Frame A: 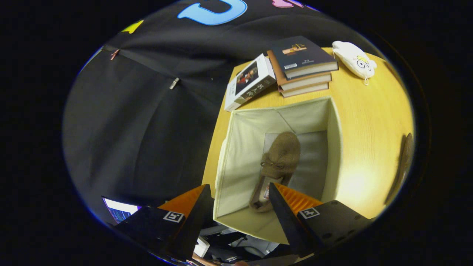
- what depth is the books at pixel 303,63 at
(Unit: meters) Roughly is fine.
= 0.23
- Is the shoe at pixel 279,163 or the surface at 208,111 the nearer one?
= shoe at pixel 279,163
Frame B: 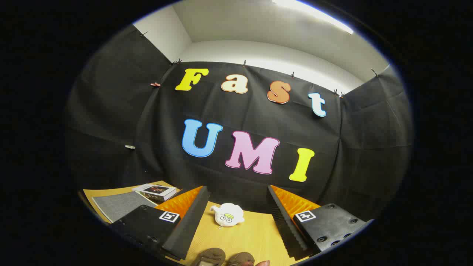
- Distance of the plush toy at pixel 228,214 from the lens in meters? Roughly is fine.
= 0.49
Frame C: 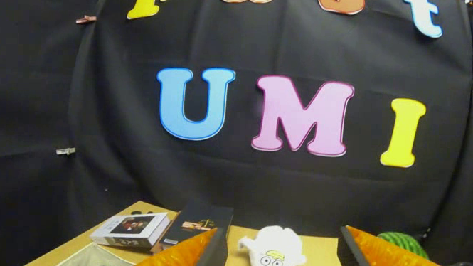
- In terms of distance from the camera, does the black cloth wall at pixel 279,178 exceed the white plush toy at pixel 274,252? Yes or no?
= Yes
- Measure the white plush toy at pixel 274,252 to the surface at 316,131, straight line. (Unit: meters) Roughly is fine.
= 0.51
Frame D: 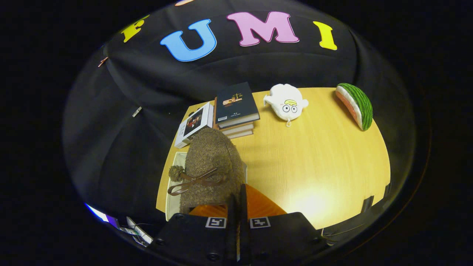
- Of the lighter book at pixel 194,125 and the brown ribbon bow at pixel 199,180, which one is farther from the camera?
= lighter book
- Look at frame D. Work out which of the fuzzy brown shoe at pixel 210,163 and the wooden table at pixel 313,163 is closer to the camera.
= fuzzy brown shoe
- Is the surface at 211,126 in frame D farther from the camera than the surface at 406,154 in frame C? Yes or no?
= No
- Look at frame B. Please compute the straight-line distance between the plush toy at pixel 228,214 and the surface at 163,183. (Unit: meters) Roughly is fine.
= 0.70
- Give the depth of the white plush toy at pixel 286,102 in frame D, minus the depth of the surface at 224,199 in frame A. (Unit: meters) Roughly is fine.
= 0.22
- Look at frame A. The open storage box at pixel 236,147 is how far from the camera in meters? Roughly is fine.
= 0.26
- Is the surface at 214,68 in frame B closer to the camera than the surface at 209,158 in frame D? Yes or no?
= No
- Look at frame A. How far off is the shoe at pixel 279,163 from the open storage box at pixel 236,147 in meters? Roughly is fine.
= 0.10
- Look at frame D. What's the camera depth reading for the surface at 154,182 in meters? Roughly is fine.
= 0.79
